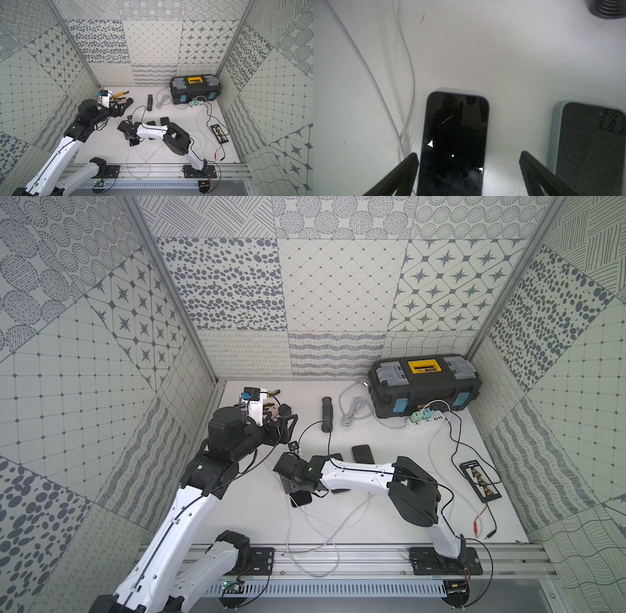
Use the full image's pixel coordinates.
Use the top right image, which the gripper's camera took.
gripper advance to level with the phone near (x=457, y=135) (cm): 3
